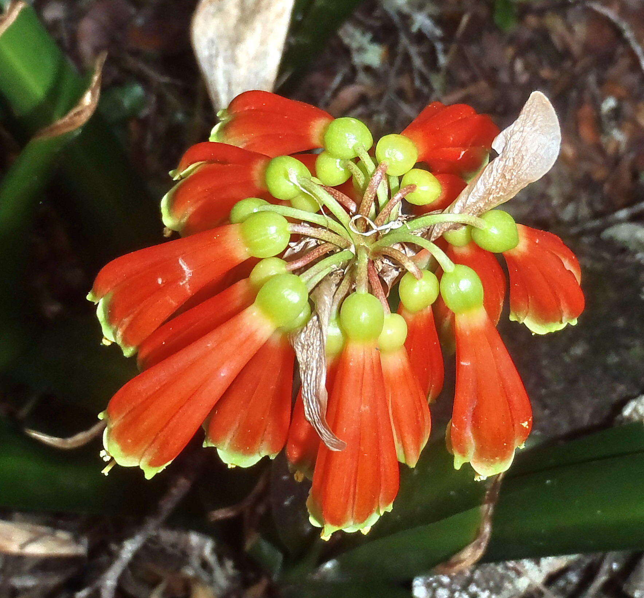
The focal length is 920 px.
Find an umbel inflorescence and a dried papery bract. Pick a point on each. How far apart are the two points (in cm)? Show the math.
Umbel inflorescence: at (337, 296), depth ≈ 12.7 cm
Dried papery bract: at (512, 161), depth ≈ 12.1 cm
Gap in the image plane ≈ 2.9 cm
Depth gap = 12.7 - 12.1 = 0.6 cm
Total distance = √(gap in the image plane² + depth gap²) = √(2.9² + 0.6²) = 3.0 cm
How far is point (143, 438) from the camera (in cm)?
12.5
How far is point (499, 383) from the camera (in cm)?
12.9
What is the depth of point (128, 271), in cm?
13.0
